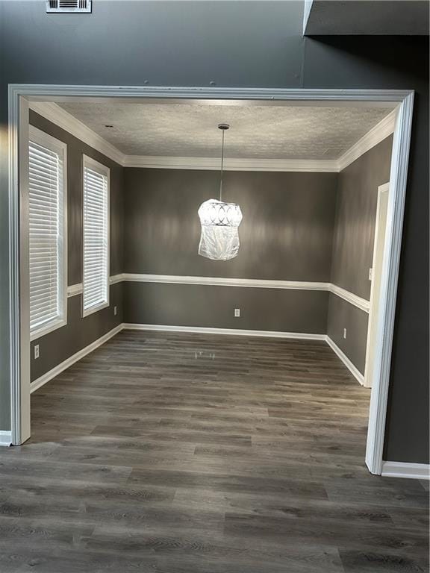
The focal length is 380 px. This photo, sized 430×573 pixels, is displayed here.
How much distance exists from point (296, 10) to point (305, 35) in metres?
0.14

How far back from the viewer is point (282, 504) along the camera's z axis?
6.91ft

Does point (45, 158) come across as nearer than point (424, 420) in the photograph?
No

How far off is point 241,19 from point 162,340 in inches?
160

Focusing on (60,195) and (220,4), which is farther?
(60,195)

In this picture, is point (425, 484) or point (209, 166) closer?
point (425, 484)

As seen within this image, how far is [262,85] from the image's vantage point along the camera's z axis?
2211mm

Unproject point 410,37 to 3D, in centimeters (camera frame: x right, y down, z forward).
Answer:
(110, -140, 213)

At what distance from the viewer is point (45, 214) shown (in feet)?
11.9

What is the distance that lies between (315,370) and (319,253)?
202 cm

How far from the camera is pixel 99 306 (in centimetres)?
498

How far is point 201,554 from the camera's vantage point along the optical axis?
1.75 metres

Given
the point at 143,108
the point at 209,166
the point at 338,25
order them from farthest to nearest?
the point at 209,166
the point at 143,108
the point at 338,25

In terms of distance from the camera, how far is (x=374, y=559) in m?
1.76

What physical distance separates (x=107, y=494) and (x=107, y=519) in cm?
20

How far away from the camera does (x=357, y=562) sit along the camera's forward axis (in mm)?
1745

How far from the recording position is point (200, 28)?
7.17 ft

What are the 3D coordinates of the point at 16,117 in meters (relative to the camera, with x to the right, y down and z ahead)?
(-1.24, -1.05, 2.36)

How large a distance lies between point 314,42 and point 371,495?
2.64 meters

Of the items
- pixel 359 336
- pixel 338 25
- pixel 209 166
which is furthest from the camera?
pixel 209 166

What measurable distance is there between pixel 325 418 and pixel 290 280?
2.88 m

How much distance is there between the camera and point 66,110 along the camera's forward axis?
365 centimetres

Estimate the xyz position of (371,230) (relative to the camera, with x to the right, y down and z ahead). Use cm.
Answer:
(164, -59, 397)
